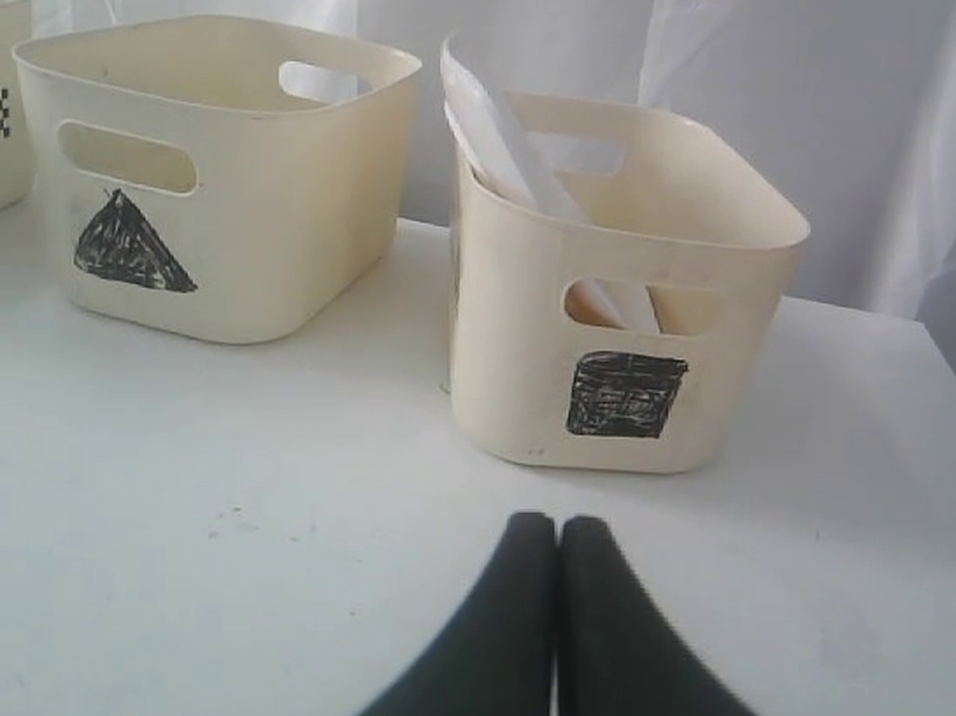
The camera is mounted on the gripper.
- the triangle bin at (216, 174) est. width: 0.242 meters.
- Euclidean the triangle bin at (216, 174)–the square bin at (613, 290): 0.216 meters.
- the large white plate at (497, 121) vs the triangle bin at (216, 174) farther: The triangle bin.
